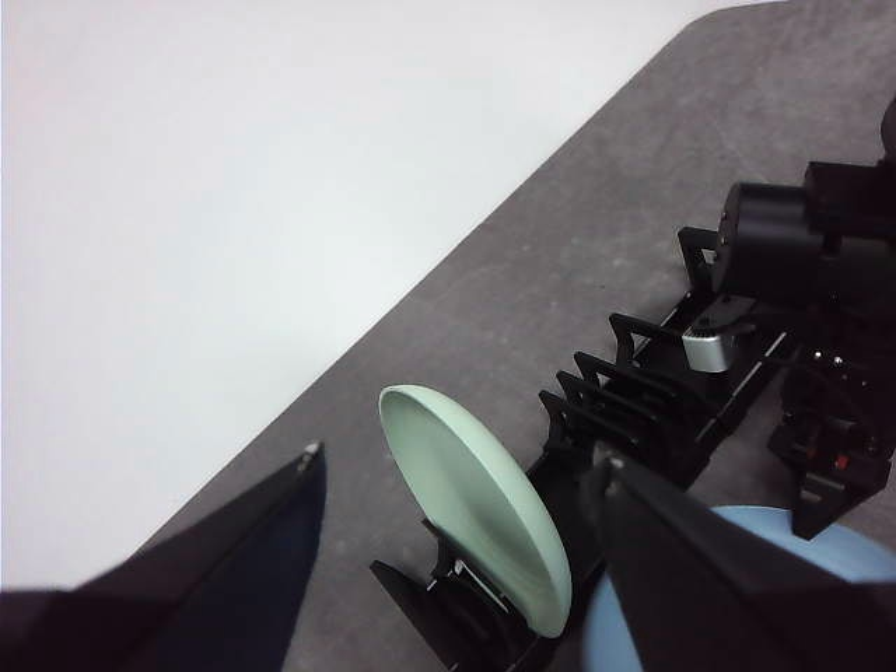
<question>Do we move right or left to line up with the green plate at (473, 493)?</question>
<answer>right</answer>
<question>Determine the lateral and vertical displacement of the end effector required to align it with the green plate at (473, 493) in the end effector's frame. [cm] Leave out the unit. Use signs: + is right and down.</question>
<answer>(1.2, 21.5)</answer>
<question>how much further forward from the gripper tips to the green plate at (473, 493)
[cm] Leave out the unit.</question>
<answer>30.4</answer>
